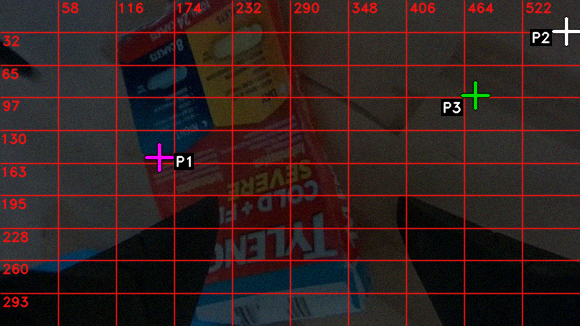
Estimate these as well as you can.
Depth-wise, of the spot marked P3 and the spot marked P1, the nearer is the spot marked P3.
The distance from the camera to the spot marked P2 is 9.1 cm.
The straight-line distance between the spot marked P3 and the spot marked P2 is 3.0 cm.
